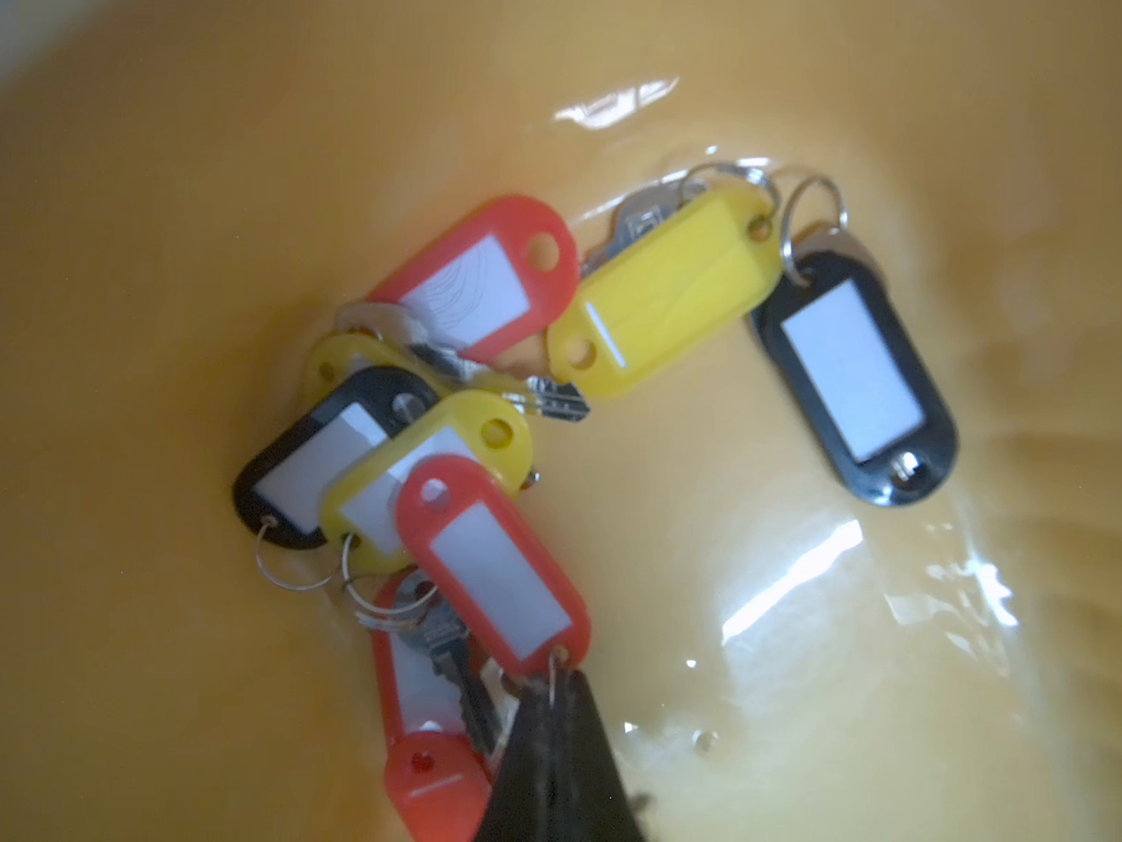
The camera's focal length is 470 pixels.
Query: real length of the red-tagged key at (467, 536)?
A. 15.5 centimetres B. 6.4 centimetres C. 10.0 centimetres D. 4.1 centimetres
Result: D.
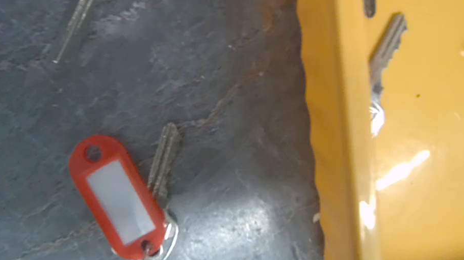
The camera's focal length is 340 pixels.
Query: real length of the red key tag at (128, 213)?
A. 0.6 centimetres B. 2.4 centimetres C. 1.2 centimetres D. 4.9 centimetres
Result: D.
